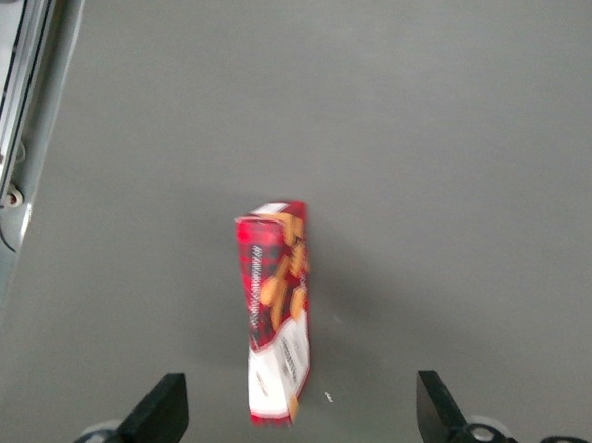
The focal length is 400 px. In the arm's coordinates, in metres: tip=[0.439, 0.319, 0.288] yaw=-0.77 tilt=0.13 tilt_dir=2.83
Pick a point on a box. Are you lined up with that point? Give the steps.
Box: pixel (276, 316)
Going straight down, the gripper lands at: (347, 236)
Gap right in the picture ≈ -0.064 m
Gap up in the picture ≈ -0.065 m
Picture right, in the arm's axes = (cos(yaw), sin(yaw)) = (cos(-0.77), sin(-0.77)) = (0.718, -0.696)
Picture up, in the arm's axes = (-sin(yaw), cos(yaw)) = (0.696, 0.718)
Move = gap right × picture right + gap up × picture up = -0.064 × (0.718, -0.696) + (-0.065) × (0.696, 0.718) = (-0.091, -0.002) m
New position = tip + move = (0.439, 0.319) + (-0.091, -0.002) = (0.348, 0.317) m
Distance to move = √((-0.091)² + (-0.002)²) = 0.091 m
Lined up (within 0.02 m)? 0.091 ≥ 0.02, so no
